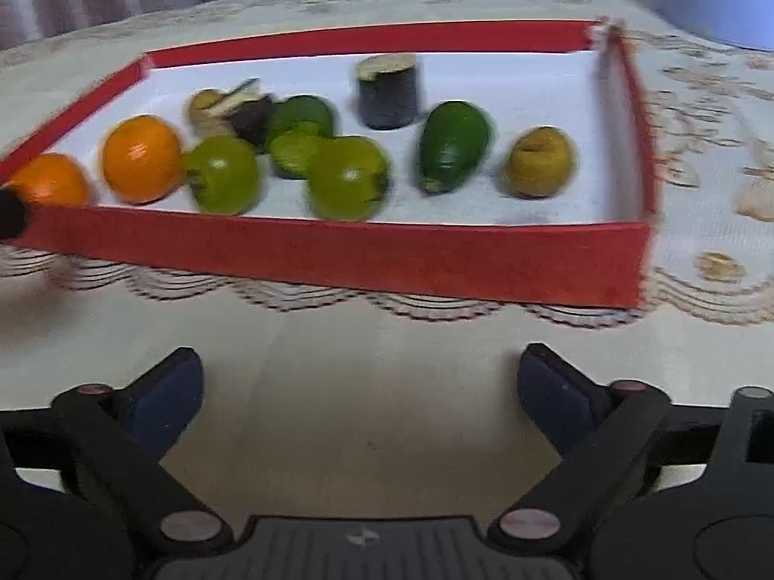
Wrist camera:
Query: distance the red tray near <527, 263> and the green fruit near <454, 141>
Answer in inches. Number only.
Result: 3.0
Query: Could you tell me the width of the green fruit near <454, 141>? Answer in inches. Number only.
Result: 1.1
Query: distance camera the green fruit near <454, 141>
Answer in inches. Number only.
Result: 9.0
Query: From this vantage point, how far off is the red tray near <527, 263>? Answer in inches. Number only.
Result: 6.6
